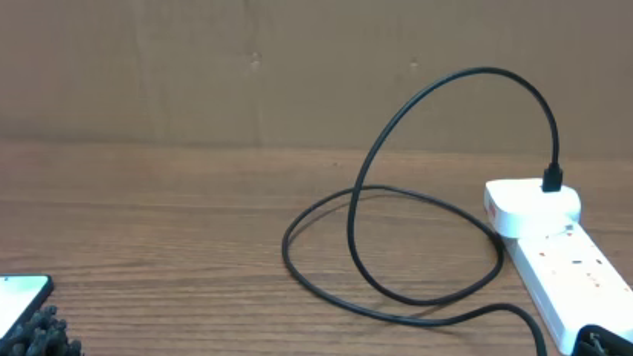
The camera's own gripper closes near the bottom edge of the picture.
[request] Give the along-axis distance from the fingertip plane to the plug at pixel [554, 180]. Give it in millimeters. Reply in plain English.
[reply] 293 millimetres ahead.
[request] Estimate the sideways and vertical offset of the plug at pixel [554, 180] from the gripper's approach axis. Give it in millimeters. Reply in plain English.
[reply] Shift 179 millimetres right and 106 millimetres down.
